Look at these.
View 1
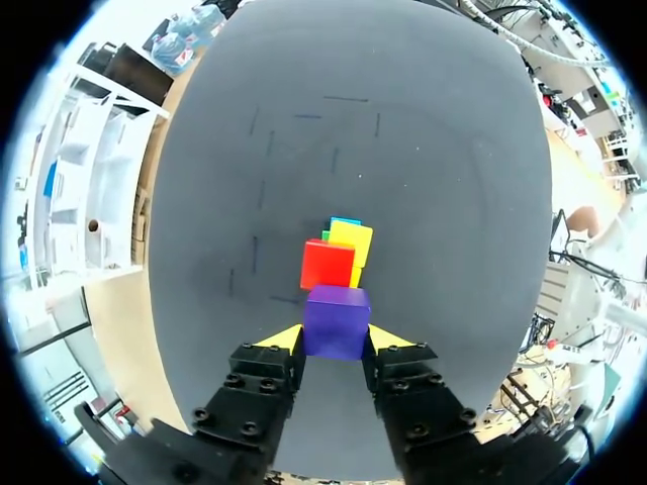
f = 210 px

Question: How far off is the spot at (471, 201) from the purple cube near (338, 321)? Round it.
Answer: 9 inches

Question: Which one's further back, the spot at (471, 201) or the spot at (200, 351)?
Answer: the spot at (200, 351)

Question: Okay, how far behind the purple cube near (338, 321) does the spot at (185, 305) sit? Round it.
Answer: 7 inches

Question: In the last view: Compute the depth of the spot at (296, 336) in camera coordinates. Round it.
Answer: 4 inches

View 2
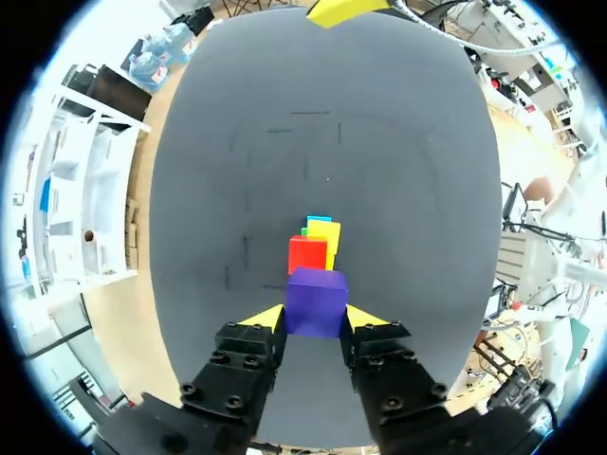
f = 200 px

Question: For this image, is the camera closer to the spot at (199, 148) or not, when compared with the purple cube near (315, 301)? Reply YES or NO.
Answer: NO

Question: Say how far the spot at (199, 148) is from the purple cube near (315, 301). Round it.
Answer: 13 inches

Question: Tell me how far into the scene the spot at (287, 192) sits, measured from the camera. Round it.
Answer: 11 inches

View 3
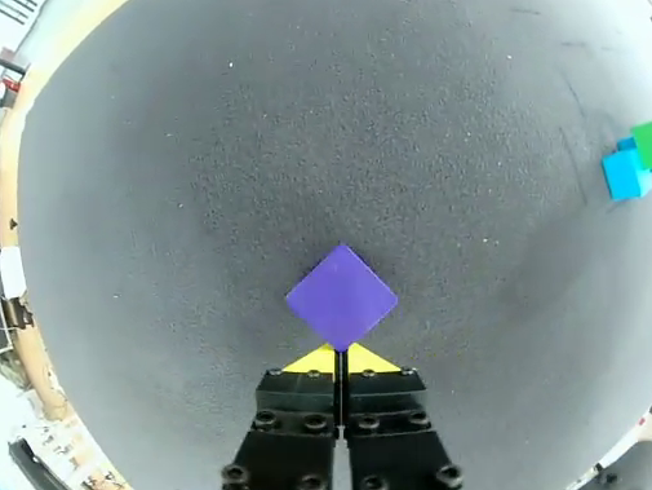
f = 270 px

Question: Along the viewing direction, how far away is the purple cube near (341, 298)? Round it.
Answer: 4 inches

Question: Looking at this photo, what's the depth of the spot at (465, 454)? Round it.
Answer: 5 inches

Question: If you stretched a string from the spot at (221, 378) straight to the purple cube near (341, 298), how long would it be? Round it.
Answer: 4 inches

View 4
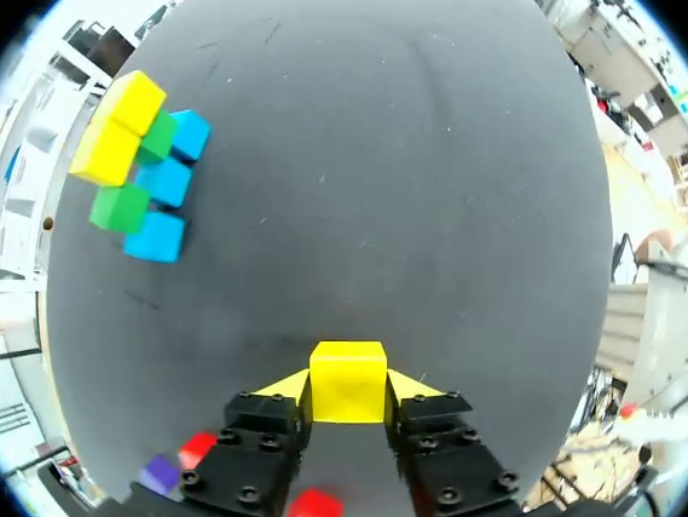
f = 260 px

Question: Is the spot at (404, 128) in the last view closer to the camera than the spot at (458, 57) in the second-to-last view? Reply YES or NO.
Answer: NO

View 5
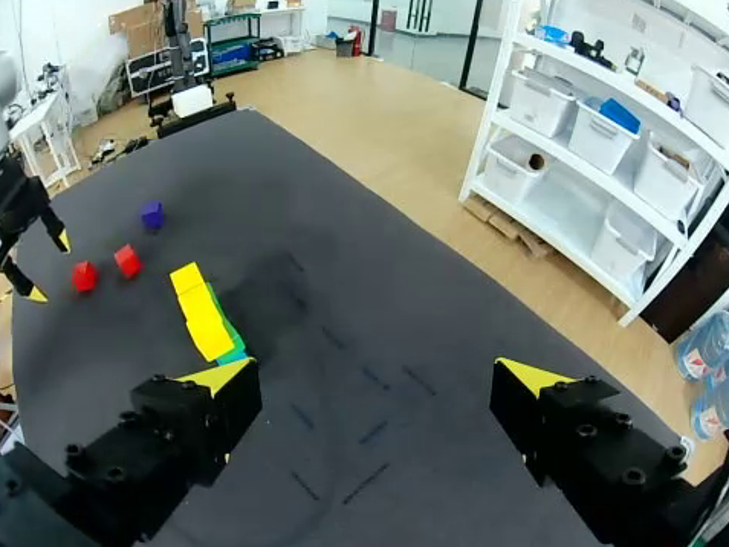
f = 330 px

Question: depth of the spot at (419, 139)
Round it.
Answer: 83 inches

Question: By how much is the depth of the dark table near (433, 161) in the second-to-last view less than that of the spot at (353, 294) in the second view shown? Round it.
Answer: 5 inches

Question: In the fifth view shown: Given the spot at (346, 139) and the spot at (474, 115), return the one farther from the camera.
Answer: the spot at (474, 115)

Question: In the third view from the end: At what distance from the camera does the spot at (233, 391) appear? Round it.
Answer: 5 inches

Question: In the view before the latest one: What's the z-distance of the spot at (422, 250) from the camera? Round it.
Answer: 5 inches

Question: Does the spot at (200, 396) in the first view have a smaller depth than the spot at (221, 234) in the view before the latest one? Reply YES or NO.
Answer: NO

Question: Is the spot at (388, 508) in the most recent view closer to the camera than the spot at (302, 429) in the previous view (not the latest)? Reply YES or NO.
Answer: NO

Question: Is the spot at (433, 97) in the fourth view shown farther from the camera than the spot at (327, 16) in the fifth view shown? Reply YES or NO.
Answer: NO

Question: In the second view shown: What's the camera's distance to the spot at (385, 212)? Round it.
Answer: 11 inches

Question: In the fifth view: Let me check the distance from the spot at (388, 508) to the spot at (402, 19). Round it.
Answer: 162 inches

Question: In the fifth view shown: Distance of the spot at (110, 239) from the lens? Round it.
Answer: 17 inches

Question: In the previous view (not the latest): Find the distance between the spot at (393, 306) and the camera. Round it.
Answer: 5 inches

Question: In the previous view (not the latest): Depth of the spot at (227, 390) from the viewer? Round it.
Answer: 6 inches

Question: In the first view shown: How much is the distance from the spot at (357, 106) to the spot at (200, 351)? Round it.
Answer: 17 inches

